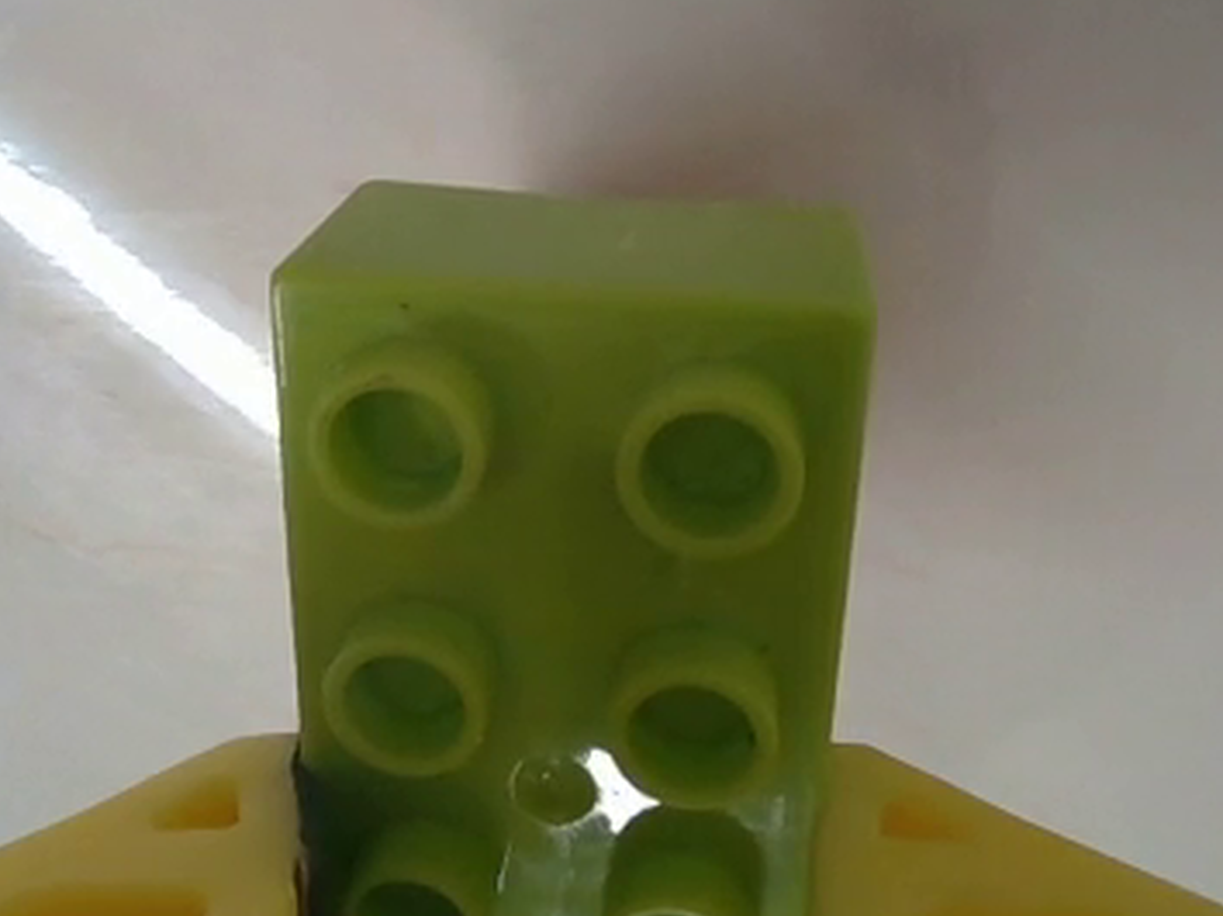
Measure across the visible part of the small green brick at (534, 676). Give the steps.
Physical size ≈ 3.1 cm
Endpoints: (300, 662), (834, 694)
Size in the image = √((834 - 300)² + (694 - 662)²) = 535 px
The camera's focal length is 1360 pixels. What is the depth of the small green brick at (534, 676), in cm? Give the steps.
Distance = focal length · physical size / size in the image = 1360 · 3.1 / 535 = 7.9 cm
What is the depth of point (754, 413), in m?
0.07
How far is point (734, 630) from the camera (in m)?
0.08
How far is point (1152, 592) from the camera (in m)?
0.14
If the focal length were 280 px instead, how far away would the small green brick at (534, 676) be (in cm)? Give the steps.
Distance = focal length · physical size / size in the image = 280 · 3.1 / 535 = 1.6 cm
